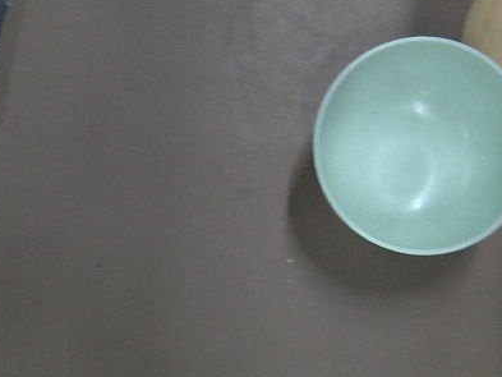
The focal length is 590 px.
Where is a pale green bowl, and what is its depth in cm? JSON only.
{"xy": [425, 133], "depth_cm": 40.5}
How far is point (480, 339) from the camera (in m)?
0.410
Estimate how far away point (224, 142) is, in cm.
41.3
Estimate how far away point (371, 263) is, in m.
0.411
